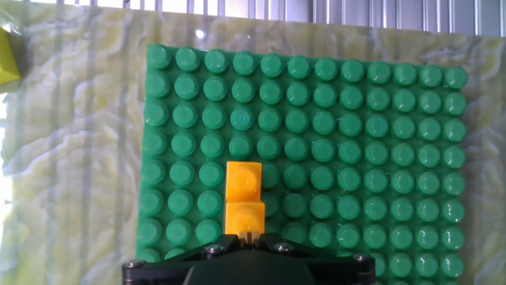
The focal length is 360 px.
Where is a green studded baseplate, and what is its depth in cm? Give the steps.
Location: (349, 125)
Opposite edges: (143, 154), (462, 178)
Apparent size = sqrt((462 - 143)^2 + (178 - 154)^2) = 320 px
Actual size ≈ 37.4 cm
Distance = focal length * actual size / apparent size = 360 * 37.4 / 320 = 42.1 cm
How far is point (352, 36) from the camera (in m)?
0.486
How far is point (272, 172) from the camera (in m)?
0.402
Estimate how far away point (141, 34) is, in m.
0.454
